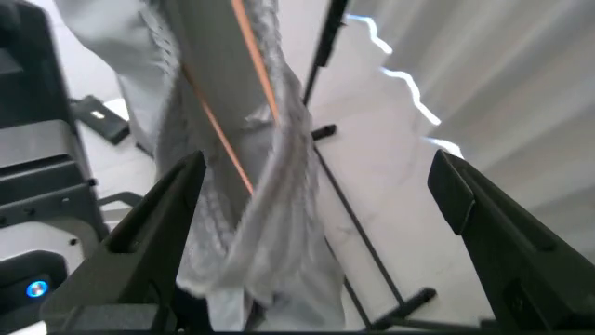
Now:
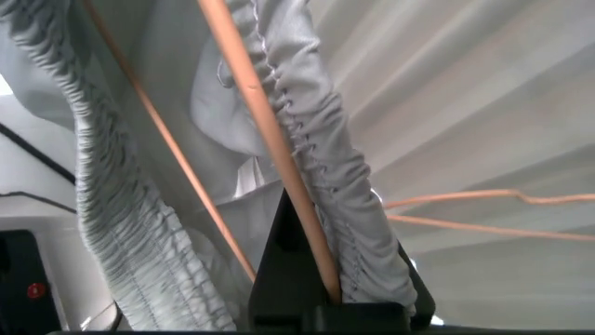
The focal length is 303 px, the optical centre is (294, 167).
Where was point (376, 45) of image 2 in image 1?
[478, 30]
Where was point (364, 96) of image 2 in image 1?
[468, 87]
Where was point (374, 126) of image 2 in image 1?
[482, 117]
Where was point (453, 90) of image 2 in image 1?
[589, 63]
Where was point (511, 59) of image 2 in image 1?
out of view
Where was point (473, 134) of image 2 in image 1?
out of view
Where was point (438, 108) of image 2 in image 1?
[567, 87]
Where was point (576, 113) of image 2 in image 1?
out of view
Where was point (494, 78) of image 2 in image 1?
out of view
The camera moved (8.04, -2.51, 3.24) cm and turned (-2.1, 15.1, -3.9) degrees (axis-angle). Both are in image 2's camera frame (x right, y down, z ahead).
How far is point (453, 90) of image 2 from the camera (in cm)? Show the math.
Same point in image 1: (589, 63)
Lens distortion: too large to triangulate
Estimated depth ~ 94.8 cm
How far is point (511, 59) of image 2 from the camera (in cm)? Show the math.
Same point in image 1: out of view, so can't triangulate
Estimated depth ~ 79.6 cm
